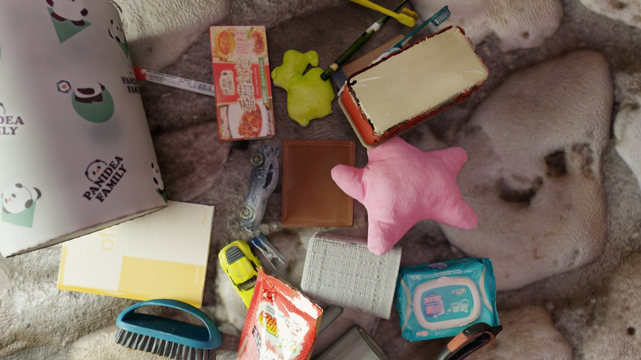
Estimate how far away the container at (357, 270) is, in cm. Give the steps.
Edge pixels: (304, 264), (396, 283)
Real size ≈ 12.2 cm
Size in the image = √((396 − 304)² + (283 − 264)²) = 94 px
Focal length ≈ 460 px
Distance from the camera = focal length × real size / size in the image = 460 × 12.2 / 94 = 59.7 cm
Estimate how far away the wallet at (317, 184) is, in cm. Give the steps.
Edge pixels: (318, 140), (318, 227)
Real size ≈ 11.9 cm
Size in the image = 227 − 140 = 87 px
Distance from the camera = focal length × real size / size in the image = 460 × 11.9 / 87 = 62.9 cm
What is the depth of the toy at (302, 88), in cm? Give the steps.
Edge pixels: (287, 50), (320, 118)
Real size ≈ 10.3 cm
Size in the image = √((320 − 287)² + (118 − 50)²) = 76 px
Distance from the camera = focal length × real size / size in the image = 460 × 10.3 / 76 = 62.3 cm
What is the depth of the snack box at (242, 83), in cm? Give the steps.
Edge pixels: (236, 26), (246, 139)
Real size ≈ 15.6 cm
Size in the image = √((246 − 236)² + (139 − 26)²) = 113 px
Distance from the camera = focal length × real size / size in the image = 460 × 15.6 / 113 = 63.5 cm
